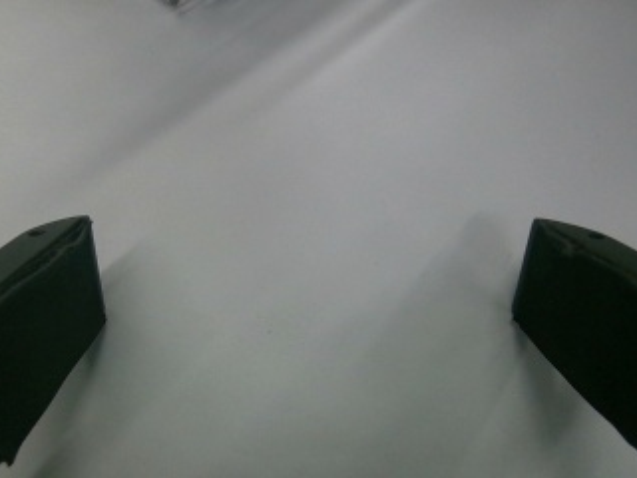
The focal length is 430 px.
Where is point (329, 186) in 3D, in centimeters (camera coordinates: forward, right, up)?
(11.2, 0.3, 1.4)

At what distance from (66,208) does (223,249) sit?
0.04 metres

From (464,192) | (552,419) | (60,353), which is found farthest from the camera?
(464,192)

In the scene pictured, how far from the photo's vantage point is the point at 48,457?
8.0 cm

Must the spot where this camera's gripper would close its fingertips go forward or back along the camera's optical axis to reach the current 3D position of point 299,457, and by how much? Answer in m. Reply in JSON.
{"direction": "back", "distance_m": 0.027}

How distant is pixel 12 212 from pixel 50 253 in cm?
4.5

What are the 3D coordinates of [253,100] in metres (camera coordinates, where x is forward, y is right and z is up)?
(0.121, -0.019, 0.039)

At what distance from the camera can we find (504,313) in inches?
4.04

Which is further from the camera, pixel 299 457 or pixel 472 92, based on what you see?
pixel 472 92

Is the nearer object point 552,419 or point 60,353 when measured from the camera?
point 60,353

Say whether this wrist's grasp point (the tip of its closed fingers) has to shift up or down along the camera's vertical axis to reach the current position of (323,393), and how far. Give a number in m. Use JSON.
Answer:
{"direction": "down", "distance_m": 0.026}

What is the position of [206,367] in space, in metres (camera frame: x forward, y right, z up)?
(0.091, -0.024, -0.028)

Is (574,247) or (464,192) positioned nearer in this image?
(574,247)

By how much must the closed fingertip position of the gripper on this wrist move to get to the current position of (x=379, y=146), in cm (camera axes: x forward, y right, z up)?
(0.6, 1.6, 3.2)

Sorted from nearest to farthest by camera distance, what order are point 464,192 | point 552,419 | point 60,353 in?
point 60,353
point 552,419
point 464,192

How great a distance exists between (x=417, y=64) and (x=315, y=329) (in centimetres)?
8.7

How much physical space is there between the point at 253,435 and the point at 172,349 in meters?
0.03

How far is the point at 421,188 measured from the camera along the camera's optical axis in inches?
4.52

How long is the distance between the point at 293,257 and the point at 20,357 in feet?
0.19

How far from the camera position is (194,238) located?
103mm

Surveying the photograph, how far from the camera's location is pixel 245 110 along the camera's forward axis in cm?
12.0

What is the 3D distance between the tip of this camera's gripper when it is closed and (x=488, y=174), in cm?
5.1

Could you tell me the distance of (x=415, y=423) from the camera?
0.301 ft

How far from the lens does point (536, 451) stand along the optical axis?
3.62 inches

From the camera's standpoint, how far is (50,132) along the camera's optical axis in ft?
0.36

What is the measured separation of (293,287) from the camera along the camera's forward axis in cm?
10.0
